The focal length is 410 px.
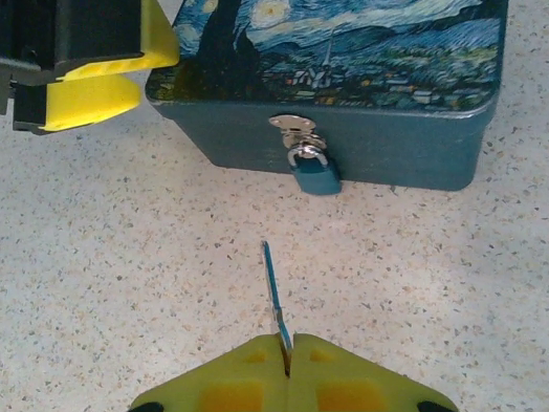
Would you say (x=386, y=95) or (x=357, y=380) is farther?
(x=386, y=95)

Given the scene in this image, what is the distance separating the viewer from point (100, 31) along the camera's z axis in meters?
0.176

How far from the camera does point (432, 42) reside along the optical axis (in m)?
0.172

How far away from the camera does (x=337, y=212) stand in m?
0.239

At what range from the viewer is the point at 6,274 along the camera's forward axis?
301 mm

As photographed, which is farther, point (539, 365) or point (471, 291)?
point (471, 291)

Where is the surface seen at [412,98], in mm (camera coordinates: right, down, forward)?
(56, -44, 166)

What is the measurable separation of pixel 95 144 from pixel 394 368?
272 mm

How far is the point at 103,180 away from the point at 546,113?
295 mm

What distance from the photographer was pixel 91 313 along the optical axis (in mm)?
264

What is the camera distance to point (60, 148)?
1.116 ft

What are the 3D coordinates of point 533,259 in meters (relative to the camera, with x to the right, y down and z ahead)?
(0.127, 0.026, 0.197)

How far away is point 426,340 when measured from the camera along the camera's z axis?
197 millimetres

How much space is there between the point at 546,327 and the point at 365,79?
0.459 ft

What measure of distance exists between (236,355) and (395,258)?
6.13 inches

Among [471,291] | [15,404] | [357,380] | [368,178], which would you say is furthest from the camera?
[15,404]

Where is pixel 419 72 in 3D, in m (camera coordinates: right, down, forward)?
(0.060, -0.055, 0.169)

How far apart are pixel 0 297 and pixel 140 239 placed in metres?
0.117

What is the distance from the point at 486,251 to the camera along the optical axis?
0.673ft

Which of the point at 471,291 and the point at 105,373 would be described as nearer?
the point at 471,291

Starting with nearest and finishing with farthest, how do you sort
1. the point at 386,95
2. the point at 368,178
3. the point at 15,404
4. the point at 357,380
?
the point at 357,380 → the point at 386,95 → the point at 368,178 → the point at 15,404

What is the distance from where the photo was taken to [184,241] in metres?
0.264

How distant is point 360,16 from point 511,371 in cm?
17.8
